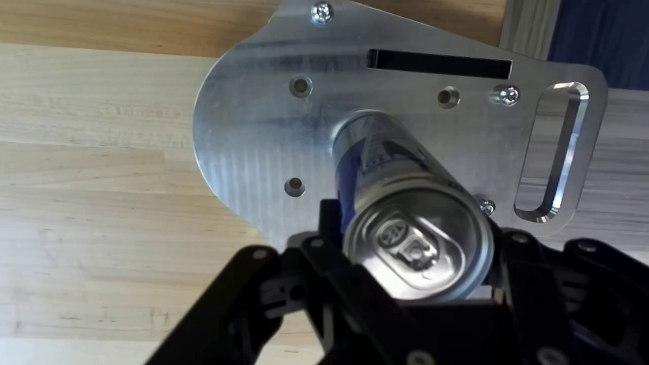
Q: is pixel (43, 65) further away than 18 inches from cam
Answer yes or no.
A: no
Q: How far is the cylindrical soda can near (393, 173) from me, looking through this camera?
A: 5.3 inches
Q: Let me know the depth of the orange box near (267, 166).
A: can't see any orange box
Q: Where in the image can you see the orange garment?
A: can't see any orange garment
